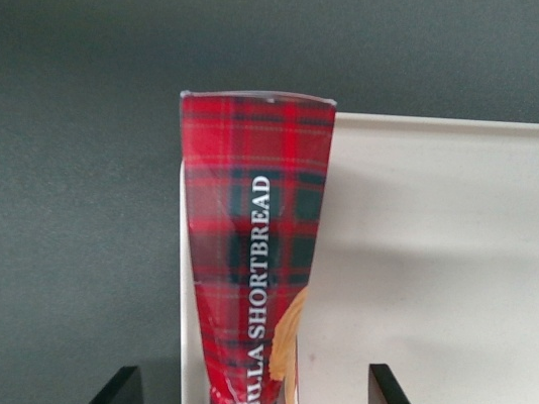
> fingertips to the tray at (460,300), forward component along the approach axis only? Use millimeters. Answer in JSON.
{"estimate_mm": 60}
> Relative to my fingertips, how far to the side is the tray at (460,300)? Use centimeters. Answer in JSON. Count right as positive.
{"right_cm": 11.4}
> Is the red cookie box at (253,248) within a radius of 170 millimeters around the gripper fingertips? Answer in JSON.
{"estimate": true}
